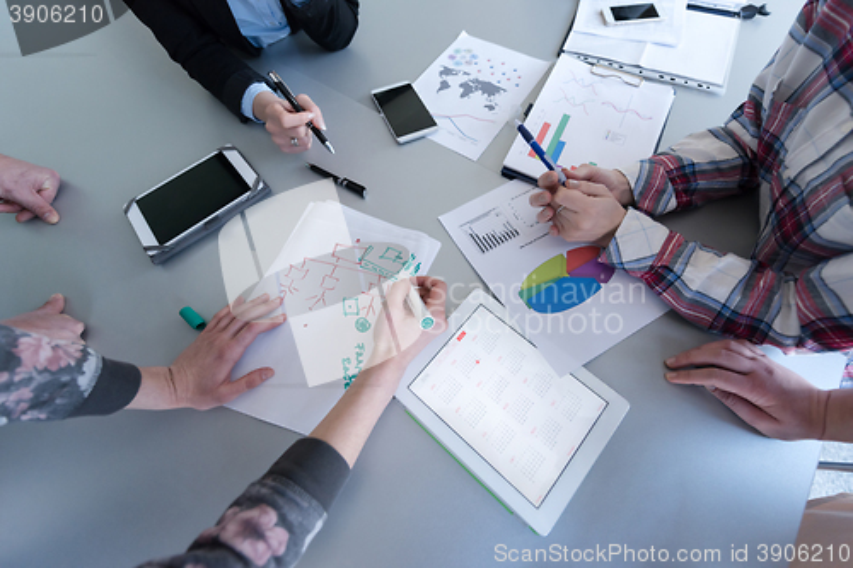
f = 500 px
1. How wide must the gripper open to fit around the white tablet? Use centimetres. Tell me briefly.
It measures about 16 centimeters.
2. wondering how long the pen held in hand at (297, 108) is
Use centimetres. Tell me briefly.
around 13 centimeters
3. What's the camera's distance to the blue pen at (539, 150)? Use centimetres. Tell me briefly.
That's 61 centimeters.
